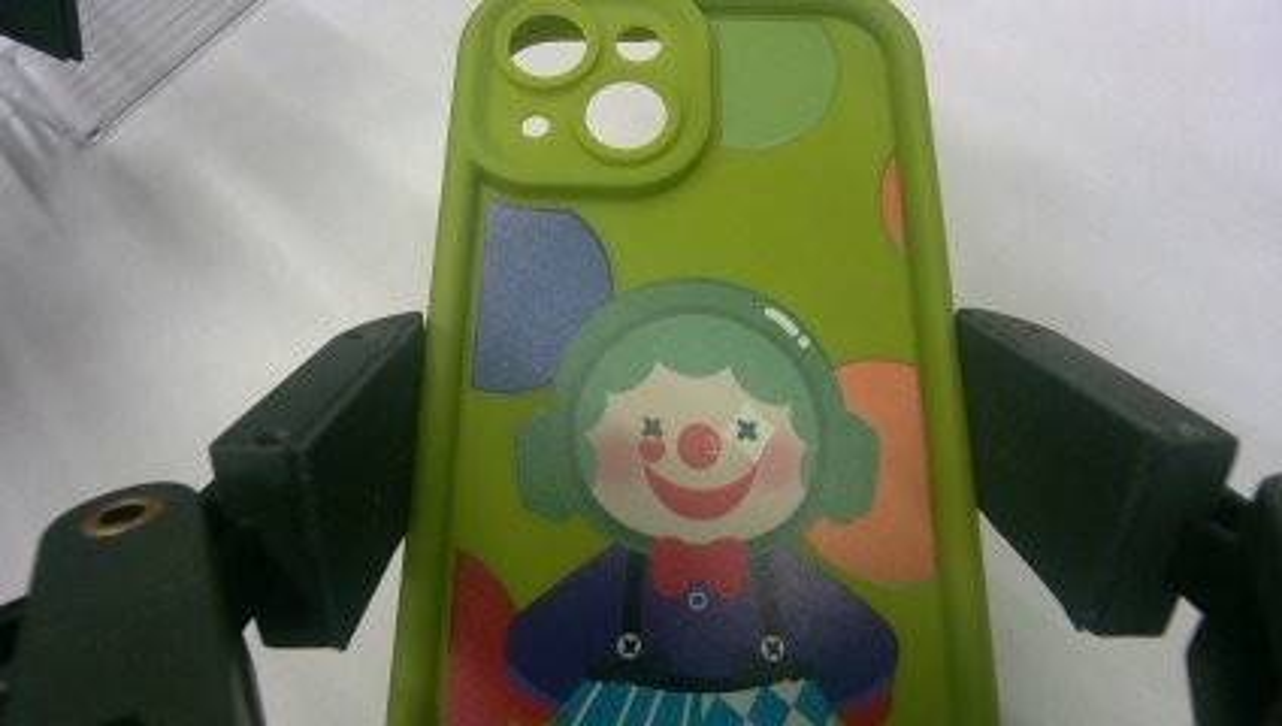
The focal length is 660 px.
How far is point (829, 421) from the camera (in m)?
0.084
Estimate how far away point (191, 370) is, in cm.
19.9
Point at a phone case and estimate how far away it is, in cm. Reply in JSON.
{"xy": [690, 546], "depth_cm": 8.1}
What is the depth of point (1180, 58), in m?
0.168
